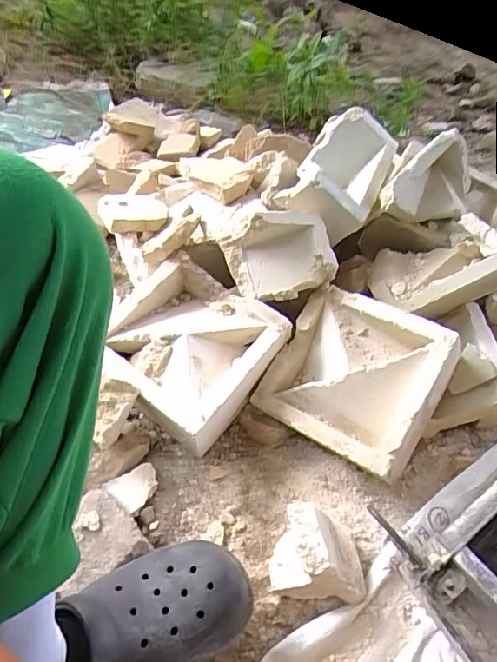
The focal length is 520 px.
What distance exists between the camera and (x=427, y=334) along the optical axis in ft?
2.082

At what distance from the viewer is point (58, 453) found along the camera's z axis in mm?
327

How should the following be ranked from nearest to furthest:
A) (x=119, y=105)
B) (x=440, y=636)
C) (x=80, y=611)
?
1. (x=80, y=611)
2. (x=440, y=636)
3. (x=119, y=105)

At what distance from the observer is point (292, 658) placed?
0.523 metres

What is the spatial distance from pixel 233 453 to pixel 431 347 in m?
0.287

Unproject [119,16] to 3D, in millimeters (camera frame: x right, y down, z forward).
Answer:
(-362, -881, 1451)

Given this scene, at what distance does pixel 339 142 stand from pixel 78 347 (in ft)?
1.995

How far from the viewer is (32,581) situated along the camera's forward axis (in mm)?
369

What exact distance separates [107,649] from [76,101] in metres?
1.181

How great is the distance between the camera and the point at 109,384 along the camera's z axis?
610 mm

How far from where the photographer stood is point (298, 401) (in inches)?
26.21

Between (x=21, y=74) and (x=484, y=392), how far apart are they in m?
1.362

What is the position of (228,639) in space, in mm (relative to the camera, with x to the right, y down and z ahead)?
(-18, 289, 485)

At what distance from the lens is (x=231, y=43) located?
1.386 metres

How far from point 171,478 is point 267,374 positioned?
180mm

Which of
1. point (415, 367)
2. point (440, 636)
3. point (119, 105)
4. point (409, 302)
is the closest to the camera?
point (440, 636)

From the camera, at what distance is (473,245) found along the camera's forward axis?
71.4 cm

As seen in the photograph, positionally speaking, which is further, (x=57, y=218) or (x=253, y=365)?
(x=253, y=365)

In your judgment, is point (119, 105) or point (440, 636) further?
point (119, 105)

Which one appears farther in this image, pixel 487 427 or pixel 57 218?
pixel 487 427

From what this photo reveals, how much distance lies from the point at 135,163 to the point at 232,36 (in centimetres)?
57.7

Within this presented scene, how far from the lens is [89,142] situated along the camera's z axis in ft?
3.814

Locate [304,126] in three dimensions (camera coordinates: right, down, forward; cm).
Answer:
(12.8, -46.6, 117.8)
